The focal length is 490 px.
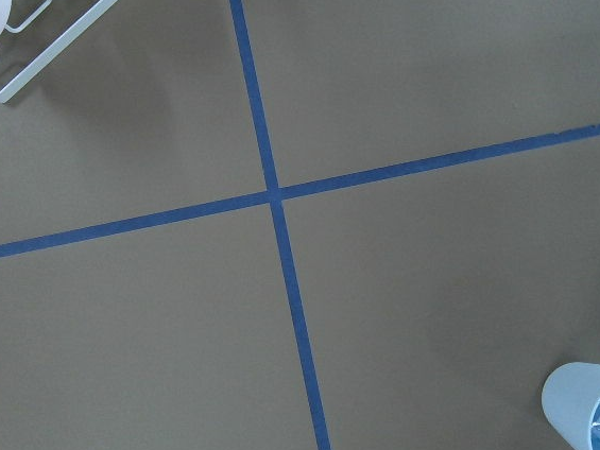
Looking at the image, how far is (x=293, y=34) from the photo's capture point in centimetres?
40.5

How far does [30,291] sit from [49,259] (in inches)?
1.17

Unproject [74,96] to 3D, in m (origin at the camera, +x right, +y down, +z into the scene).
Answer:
(-0.185, -0.106, 0.401)

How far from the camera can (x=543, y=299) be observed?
395mm

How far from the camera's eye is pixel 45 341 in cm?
39.2

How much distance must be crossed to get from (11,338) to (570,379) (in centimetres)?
43.1

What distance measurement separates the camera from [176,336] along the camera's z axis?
0.393 metres

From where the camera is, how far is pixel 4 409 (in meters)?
0.389

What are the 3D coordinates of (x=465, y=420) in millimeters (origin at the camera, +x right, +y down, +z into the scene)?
(130, 154, 390)

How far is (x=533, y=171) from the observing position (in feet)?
1.313

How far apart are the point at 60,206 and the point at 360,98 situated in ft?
0.851

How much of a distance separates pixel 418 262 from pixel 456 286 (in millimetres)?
35

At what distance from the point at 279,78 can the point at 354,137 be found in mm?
78

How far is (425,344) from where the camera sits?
0.393 m

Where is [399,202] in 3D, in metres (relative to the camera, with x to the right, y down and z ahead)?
(0.080, -0.018, 0.399)

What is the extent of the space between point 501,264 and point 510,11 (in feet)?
0.684

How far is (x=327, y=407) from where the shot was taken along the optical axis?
39.0cm

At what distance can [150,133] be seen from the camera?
400 mm
